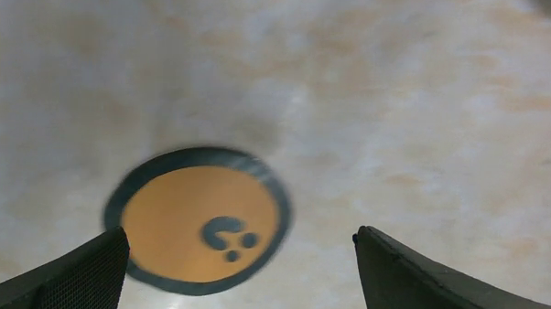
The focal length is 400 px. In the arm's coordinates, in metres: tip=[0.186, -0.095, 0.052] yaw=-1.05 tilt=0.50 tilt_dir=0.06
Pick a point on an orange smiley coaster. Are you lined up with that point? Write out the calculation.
Orange smiley coaster: pixel (199, 206)
Spot straight below the gripper: (219, 189)
Offset right in the picture ≈ -0.010 m
Offset up in the picture ≈ -0.008 m
Picture right, in the arm's axes = (cos(yaw), sin(yaw)) = (cos(-1.05), sin(-1.05)) = (0.498, -0.867)
Picture up, in the arm's axes = (-sin(yaw), cos(yaw)) = (0.867, 0.498)
Move = offset right × picture right + offset up × picture up = -0.010 × (0.498, -0.867) + (-0.008) × (0.867, 0.498) = (-0.012, 0.005) m
Goal = tip + move = (0.186, -0.095) + (-0.012, 0.005) = (0.174, -0.090) m
Distance to move = √((-0.012)² + 0.005²) = 0.013 m
Lined up (within 0.02 m)? 0.013 < 0.02, so yes
